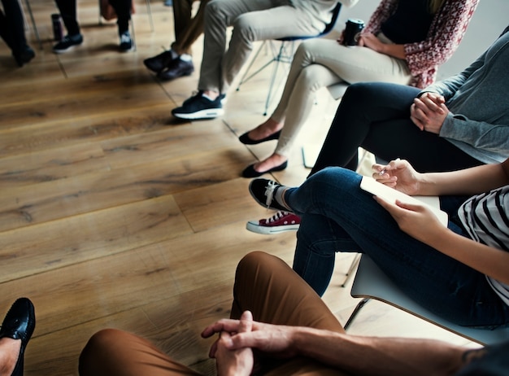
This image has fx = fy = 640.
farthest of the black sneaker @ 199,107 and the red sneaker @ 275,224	the black sneaker
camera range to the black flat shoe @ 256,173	8 ft
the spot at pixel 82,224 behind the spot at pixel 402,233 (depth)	2 ft
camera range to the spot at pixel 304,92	7 ft
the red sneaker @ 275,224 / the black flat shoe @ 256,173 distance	1 ft
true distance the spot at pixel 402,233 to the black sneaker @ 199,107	4 ft
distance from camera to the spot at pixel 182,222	7 ft
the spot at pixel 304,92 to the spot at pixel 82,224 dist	3 ft
